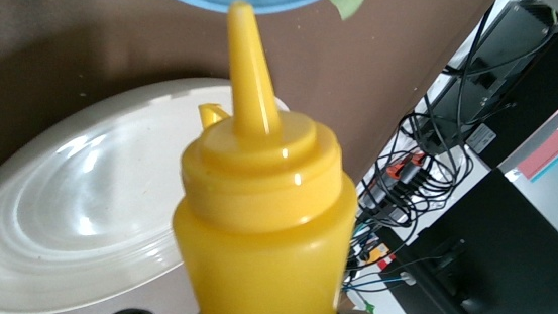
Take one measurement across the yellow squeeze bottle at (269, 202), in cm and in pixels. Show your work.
Physical span ~ 3.7 cm
Opposite edges: (184, 190), (354, 214)
Span in pixels = sqrt((354 - 184)**2 + (214 - 190)**2) = 172 px
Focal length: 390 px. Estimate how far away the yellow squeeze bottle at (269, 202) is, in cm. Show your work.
Distance from the camera = focal length * physical span / span in pixels = 390 * 3.7 / 172 = 8.4 cm
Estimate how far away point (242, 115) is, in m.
0.082
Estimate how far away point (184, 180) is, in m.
0.082
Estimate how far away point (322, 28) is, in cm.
26.4
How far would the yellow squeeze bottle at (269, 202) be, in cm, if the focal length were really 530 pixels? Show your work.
Distance from the camera = focal length * physical span / span in pixels = 530 * 3.7 / 172 = 11.4 cm
